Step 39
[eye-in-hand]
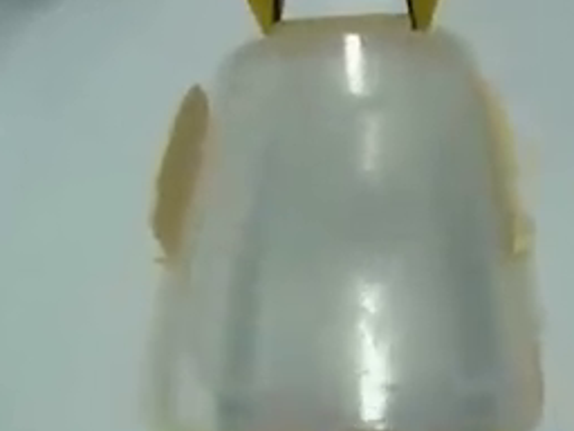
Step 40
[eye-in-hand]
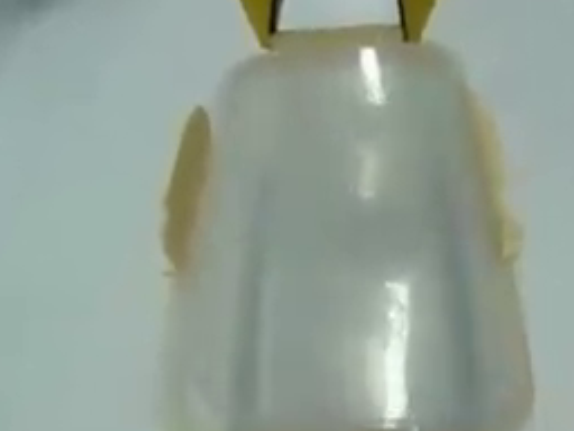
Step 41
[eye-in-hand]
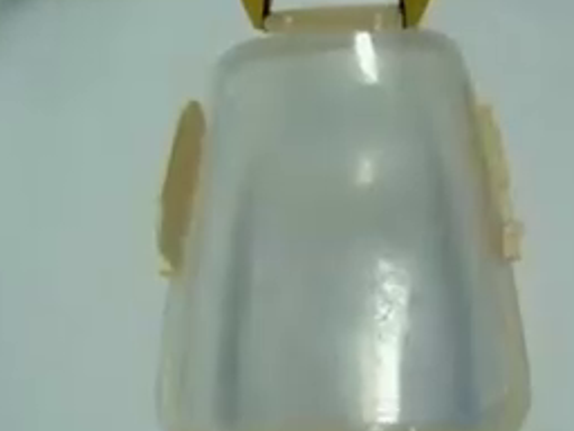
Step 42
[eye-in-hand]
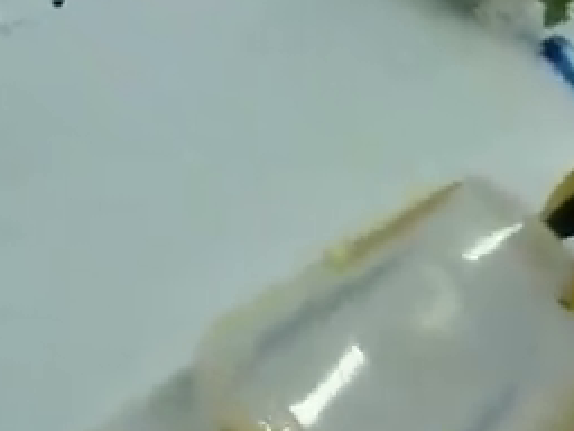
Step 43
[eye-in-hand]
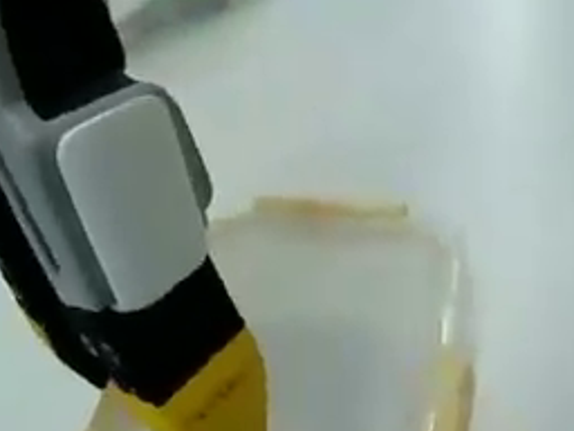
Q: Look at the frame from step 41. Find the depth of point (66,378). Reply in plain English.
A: It's about 21.5 cm away.
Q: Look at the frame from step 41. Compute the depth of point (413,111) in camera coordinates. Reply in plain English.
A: Around 20.3 cm.
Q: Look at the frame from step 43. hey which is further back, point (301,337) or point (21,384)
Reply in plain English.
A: It's point (21,384).
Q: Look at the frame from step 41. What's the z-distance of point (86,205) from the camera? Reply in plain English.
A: Roughly 27.2 cm.
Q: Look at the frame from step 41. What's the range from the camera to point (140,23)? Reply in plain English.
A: About 37.4 cm from the camera.
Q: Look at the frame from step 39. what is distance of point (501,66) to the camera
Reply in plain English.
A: Roughly 27.4 cm from the viewpoint.
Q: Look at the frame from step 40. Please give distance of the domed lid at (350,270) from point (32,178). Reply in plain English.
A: That's roughly 26.4 cm.
